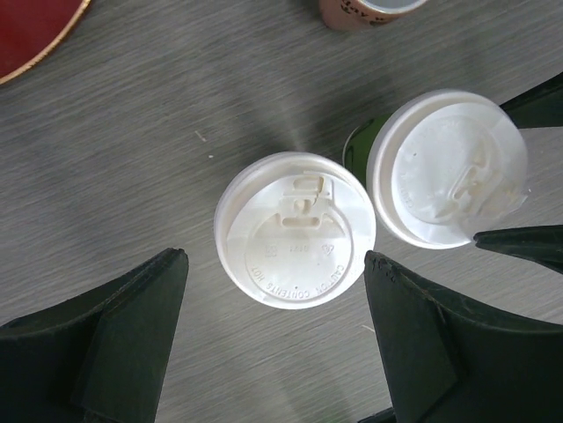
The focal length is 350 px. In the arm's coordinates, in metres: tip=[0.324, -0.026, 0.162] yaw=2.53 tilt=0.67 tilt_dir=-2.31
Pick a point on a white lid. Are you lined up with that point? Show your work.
White lid: pixel (296, 216)
Where the gripper would land if lowered vertically: (268, 233)
Error right in the picture: about 0.014 m
Error up in the picture: about 0.010 m
Picture right, in the arm's axes = (cos(yaw), sin(yaw)) = (cos(2.53), sin(2.53)) = (-0.819, 0.574)
Picture up, in the arm's axes = (-sin(yaw), cos(yaw)) = (-0.574, -0.819)
Move = error right * picture right + error up * picture up = 0.014 * (-0.819, 0.574) + 0.010 * (-0.574, -0.819) = (-0.017, 0.000) m
Target = tip + move = (0.324, -0.026) + (-0.017, 0.000) = (0.307, -0.026) m
Distance to move = sqrt((-0.017)^2 + 0.000^2) = 0.017 m
Lined up (within 0.02 m)? 0.017 < 0.02, so yes
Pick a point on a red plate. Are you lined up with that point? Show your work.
Red plate: pixel (33, 25)
Where the gripper would land if lowered vertically: (268, 233)
Error right in the picture: about -0.157 m
Error up in the picture: about 0.126 m
Picture right, in the arm's axes = (cos(yaw), sin(yaw)) = (cos(2.53), sin(2.53)) = (-0.819, 0.574)
Picture up, in the arm's axes = (-sin(yaw), cos(yaw)) = (-0.574, -0.819)
Move = error right * picture right + error up * picture up = -0.157 * (-0.819, 0.574) + 0.126 * (-0.574, -0.819) = (0.056, -0.193) m
Target = tip + move = (0.324, -0.026) + (0.056, -0.193) = (0.380, -0.219) m
Distance to move = sqrt(0.056^2 + (-0.193)^2) = 0.201 m
Lined up (within 0.02 m)? 0.201 >= 0.02, so no
